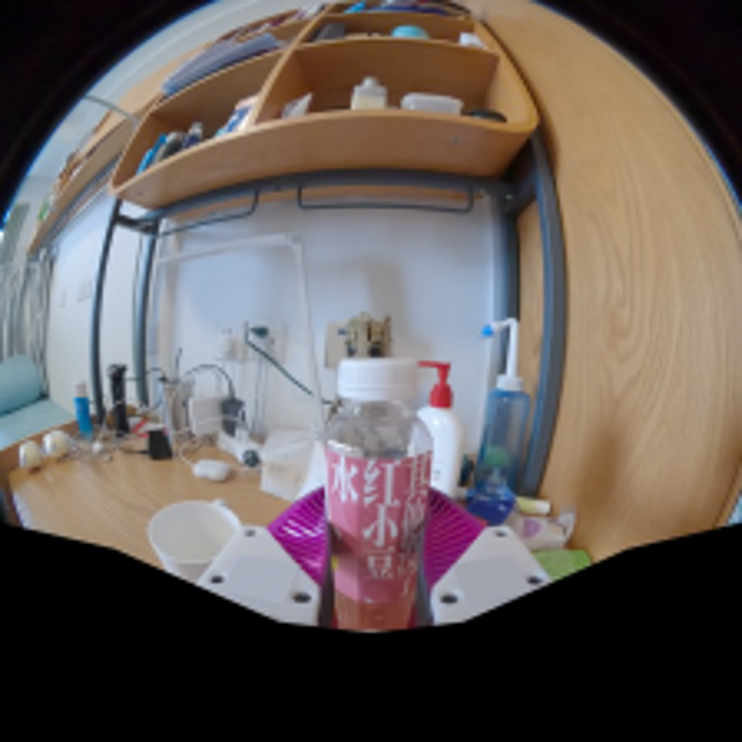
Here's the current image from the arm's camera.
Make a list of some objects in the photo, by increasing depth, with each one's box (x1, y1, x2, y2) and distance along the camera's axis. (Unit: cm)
white mug: [149, 500, 242, 583]; 16.6 cm
green sponge: [533, 550, 593, 580]; 19.5 cm
white plastic container: [417, 361, 464, 497]; 31.2 cm
small blue bottle: [467, 318, 530, 527]; 33.1 cm
white computer mouse: [192, 460, 232, 480]; 36.9 cm
black power adapter: [219, 398, 245, 437]; 48.1 cm

